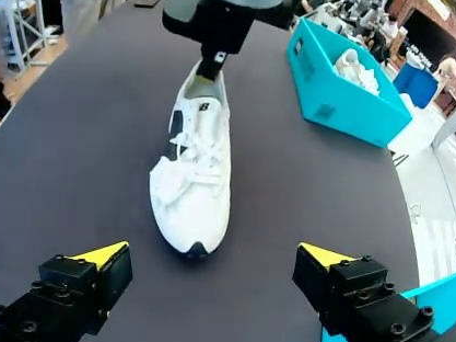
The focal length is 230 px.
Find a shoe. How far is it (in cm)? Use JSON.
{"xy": [190, 178], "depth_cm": 27.1}
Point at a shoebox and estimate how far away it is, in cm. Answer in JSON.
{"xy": [334, 102], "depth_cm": 45.5}
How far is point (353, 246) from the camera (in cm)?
35.2
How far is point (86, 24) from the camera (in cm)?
80.2
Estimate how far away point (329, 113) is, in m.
0.483
